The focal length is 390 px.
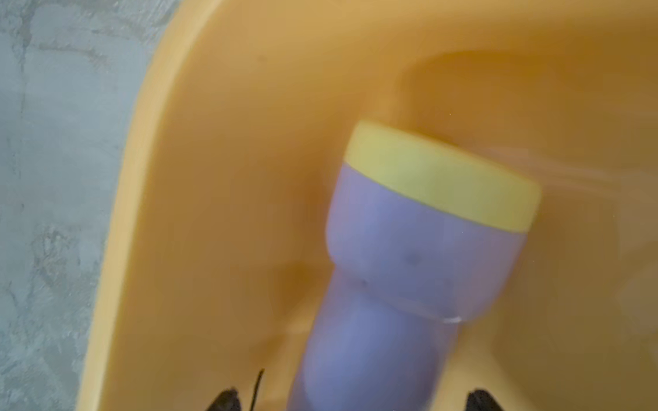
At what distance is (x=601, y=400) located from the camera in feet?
0.323

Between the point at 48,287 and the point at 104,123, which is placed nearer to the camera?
the point at 104,123

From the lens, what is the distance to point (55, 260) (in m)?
0.238

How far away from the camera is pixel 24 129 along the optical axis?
10.19 inches

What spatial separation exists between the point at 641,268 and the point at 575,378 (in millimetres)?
32

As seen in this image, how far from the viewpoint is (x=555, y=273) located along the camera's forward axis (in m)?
0.104

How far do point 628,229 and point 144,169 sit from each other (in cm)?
11.4

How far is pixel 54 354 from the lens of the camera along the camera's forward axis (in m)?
0.238

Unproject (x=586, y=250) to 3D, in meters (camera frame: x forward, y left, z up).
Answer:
(0.100, -0.069, -0.011)

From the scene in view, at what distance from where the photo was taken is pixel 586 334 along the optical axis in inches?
3.95

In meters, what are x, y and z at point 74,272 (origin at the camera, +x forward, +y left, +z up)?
(0.228, 0.140, -0.034)

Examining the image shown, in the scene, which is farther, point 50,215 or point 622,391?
point 50,215

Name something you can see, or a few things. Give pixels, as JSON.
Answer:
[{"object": "lilac flashlight", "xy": [406, 262]}]

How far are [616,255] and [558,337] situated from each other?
0.083 feet

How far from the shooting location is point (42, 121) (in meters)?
0.248

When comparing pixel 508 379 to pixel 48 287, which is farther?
pixel 48 287

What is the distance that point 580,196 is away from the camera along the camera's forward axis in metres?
0.099

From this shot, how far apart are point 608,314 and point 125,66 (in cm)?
22.7
